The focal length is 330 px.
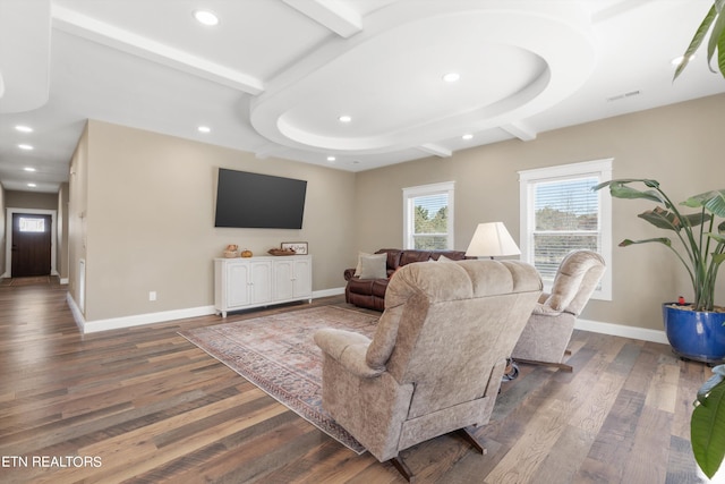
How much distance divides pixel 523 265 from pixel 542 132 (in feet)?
12.2

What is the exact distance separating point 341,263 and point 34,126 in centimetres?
509

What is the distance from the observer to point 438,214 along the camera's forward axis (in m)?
5.87

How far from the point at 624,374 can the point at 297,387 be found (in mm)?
2784

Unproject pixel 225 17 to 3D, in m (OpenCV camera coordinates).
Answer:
(-0.94, -1.55, 2.30)

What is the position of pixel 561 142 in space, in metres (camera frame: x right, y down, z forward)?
(2.65, -1.33, 4.44)

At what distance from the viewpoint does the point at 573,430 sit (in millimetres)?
2057

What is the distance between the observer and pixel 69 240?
638cm

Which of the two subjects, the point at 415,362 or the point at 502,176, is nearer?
the point at 415,362

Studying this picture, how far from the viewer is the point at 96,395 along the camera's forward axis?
2.48 m

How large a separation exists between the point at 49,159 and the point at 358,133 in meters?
5.74

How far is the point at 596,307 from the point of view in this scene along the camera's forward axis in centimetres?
418

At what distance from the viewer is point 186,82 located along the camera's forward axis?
318 cm

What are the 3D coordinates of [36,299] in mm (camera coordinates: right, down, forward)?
(-5991, 1063, 6141)

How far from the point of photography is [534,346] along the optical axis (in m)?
3.03

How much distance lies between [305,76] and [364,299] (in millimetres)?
3571

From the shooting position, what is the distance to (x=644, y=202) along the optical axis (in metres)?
3.85

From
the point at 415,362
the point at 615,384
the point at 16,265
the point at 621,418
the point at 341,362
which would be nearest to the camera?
the point at 415,362

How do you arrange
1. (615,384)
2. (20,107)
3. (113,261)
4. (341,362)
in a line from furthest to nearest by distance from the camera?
(113,261)
(20,107)
(615,384)
(341,362)

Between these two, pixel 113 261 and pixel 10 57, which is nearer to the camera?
pixel 10 57

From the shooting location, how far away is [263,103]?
328 cm

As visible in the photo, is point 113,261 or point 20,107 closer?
point 20,107

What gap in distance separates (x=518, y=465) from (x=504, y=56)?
2.92 metres
